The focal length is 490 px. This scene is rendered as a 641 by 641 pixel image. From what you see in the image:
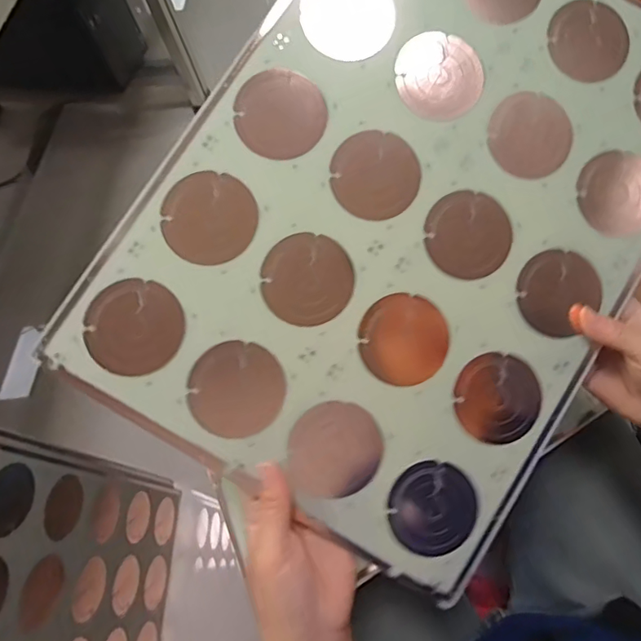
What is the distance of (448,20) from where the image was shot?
320 millimetres

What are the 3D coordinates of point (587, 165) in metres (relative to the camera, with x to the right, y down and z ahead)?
(0.197, -0.113, 0.322)

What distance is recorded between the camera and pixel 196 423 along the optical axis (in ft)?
1.214

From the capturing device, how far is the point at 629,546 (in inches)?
18.38

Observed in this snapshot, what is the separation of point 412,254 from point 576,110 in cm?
16.3

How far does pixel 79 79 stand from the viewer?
109.7cm

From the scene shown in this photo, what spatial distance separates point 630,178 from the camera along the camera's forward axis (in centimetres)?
32.3

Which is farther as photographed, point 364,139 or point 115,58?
point 115,58

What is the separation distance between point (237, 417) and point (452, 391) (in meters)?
0.148

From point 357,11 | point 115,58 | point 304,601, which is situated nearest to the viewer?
point 357,11

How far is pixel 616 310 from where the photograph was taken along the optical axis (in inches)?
13.06

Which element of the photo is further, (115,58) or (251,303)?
(115,58)

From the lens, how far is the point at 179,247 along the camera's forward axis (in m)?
0.358

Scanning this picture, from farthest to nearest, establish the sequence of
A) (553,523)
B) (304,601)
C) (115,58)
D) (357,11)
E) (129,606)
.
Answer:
(115,58), (129,606), (553,523), (304,601), (357,11)

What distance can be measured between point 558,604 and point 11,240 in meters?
1.027

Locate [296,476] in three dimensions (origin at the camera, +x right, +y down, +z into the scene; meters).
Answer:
(-0.012, 0.101, 0.368)

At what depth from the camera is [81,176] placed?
1043 millimetres

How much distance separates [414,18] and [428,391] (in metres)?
0.270

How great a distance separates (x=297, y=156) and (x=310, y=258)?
73 millimetres

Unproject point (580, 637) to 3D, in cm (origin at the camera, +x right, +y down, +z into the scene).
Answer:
(20.6, 24.3, 40.5)

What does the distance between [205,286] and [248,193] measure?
0.070 meters

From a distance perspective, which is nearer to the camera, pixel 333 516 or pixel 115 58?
pixel 333 516

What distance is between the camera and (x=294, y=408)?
1.196 ft
